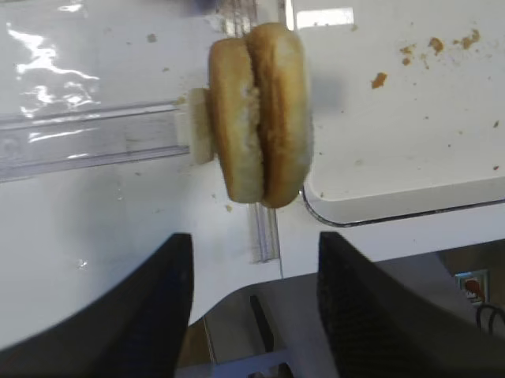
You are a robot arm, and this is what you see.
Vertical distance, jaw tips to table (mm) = 140
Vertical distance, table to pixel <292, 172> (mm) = 93
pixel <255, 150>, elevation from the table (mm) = 86
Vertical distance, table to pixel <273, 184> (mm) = 83
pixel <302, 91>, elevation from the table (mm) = 95
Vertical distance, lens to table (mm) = 254
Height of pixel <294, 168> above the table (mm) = 95
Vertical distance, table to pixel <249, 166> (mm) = 86
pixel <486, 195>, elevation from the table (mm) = 15
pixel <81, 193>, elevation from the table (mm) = 0
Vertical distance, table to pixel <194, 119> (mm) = 65
